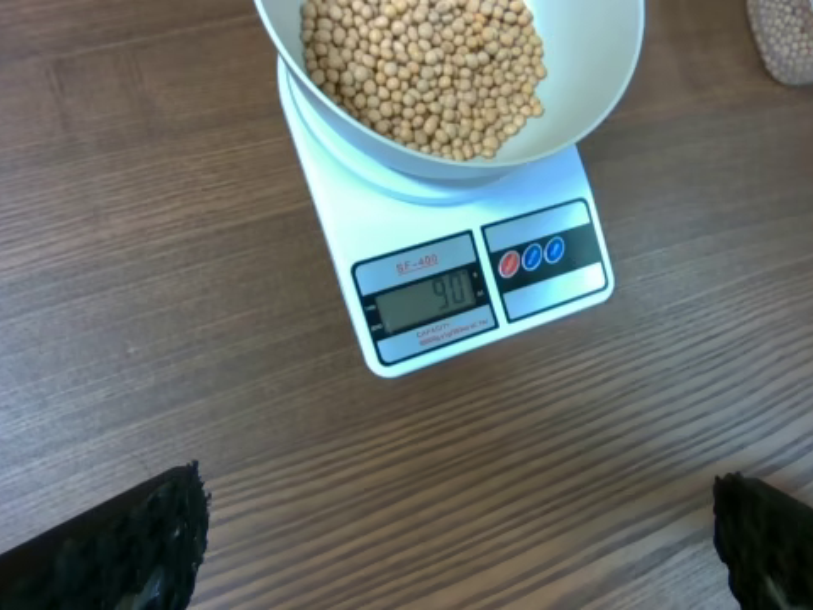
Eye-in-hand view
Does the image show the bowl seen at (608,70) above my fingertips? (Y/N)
Y
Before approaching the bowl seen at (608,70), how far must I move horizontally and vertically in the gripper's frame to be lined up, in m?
0.062 metres to the right and 0.059 metres up
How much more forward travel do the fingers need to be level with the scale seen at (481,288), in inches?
7.9 inches
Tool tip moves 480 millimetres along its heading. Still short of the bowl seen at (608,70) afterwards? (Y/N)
N
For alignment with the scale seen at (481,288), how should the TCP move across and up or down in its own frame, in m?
0.004 metres to the right and 0.051 metres down
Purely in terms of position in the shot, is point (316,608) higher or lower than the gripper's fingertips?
lower
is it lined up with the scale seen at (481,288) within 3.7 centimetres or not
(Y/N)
N
